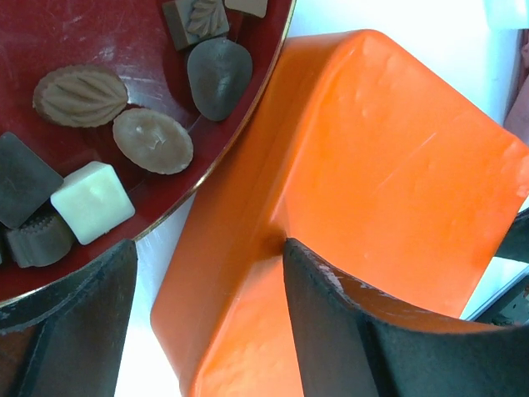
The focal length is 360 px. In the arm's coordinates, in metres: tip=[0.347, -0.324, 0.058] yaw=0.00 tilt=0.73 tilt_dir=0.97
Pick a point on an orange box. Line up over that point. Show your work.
Orange box: pixel (370, 169)
Going straight down, the gripper lands at: (168, 209)
Gap right in the picture ≈ 0.073 m
Gap up in the picture ≈ 0.026 m
Picture right, in the arm's axes = (cos(yaw), sin(yaw)) = (cos(0.00), sin(0.00)) = (1.000, 0.000)
Picture up, in the arm's axes = (-sin(yaw), cos(yaw)) = (0.000, 1.000)
Move = gap right * picture right + gap up * picture up = 0.073 * (1.000, 0.000) + 0.026 * (0.000, 1.000) = (0.073, 0.026) m
New position = tip + move = (0.347, -0.324) + (0.073, 0.026) = (0.420, -0.298) m
Length of the move = sqrt(0.073^2 + 0.026^2) = 0.077 m
Already lined up (within 0.02 m)? 0.077 >= 0.02, so no
